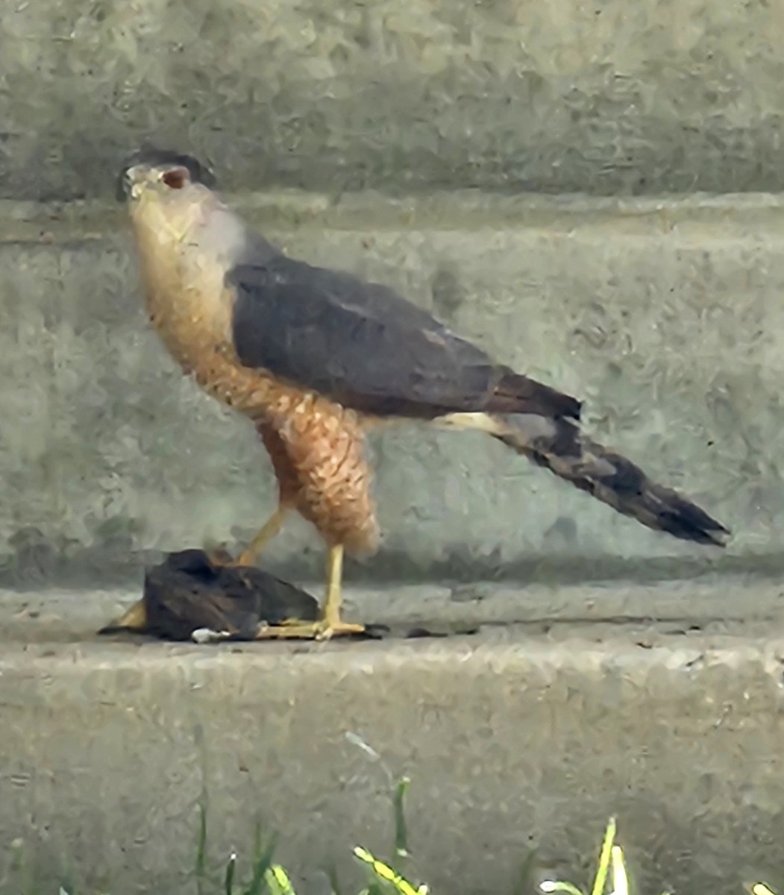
The depth of the hawk near x=342, y=376 is 41 inches.
The distance between the lens and the spot at pixel x=487, y=292 is 49 inches.
The estimated depth of the spot at pixel x=304, y=631 from the camera is 42 inches.
The photo places the spot at pixel x=451, y=767 at a depth of 41 inches.
